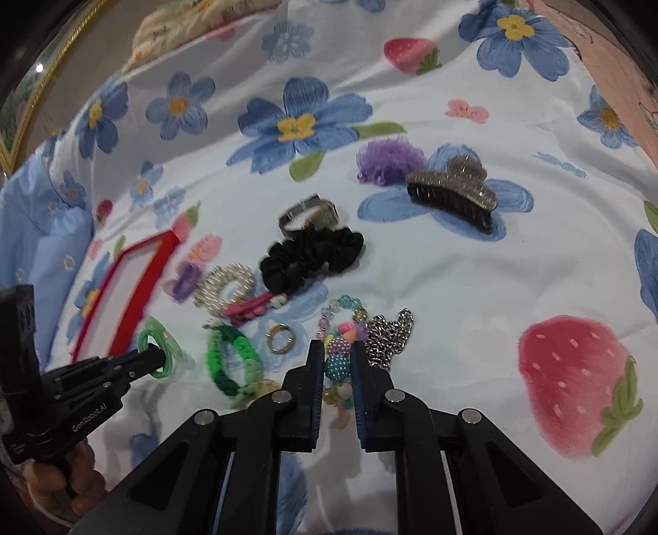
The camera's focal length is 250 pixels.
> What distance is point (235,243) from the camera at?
Looks like 0.282 meters.
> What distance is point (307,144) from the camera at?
Looks like 0.375 meters.
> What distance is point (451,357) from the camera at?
Looks like 0.140 meters.
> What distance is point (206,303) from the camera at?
Looks like 0.238 meters.
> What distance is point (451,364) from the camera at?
Looks like 0.138 meters.
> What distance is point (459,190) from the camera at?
Looks like 0.186 meters.
